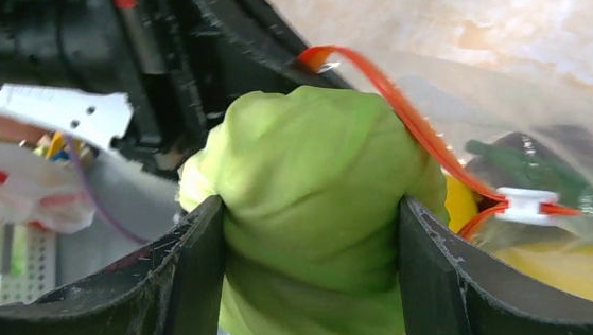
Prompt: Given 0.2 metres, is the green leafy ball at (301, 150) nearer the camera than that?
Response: Yes.

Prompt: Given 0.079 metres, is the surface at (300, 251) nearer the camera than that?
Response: No.

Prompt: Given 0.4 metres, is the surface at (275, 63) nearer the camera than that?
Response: Yes.

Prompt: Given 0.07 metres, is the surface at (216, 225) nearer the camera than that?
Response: No.

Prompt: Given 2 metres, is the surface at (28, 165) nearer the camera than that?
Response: Yes.

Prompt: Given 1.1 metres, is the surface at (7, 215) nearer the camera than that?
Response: Yes.

